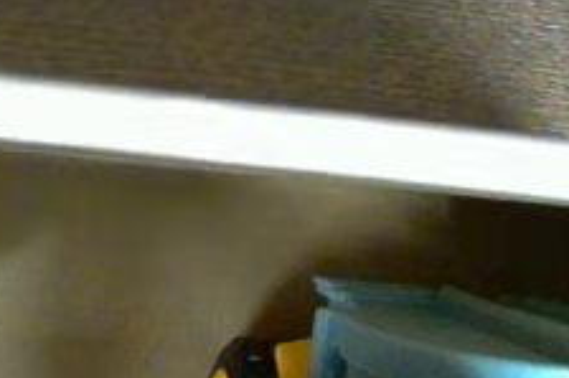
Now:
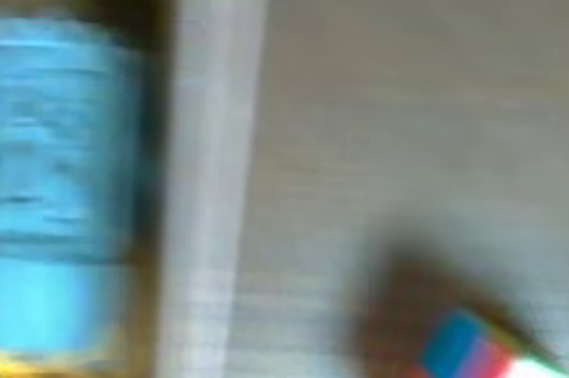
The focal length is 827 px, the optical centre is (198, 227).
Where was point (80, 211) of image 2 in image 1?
out of view
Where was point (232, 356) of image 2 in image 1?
out of view
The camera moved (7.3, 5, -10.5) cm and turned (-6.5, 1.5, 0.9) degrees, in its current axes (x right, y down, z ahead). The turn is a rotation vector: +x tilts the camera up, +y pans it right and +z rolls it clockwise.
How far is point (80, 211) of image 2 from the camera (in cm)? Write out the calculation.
Match in image 1: out of view, so can't triangulate
Depth by eye ≈ 19.9 cm
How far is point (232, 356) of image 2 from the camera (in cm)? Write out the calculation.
Match in image 1: out of view, so can't triangulate
Depth by eye ≈ 27.9 cm
